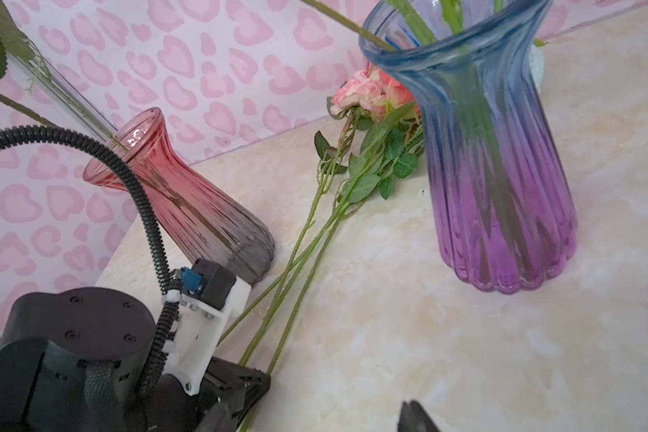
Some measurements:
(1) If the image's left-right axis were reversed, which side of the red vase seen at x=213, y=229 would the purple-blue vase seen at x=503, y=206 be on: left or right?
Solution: left
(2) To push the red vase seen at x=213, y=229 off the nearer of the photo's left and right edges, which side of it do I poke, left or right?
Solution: right
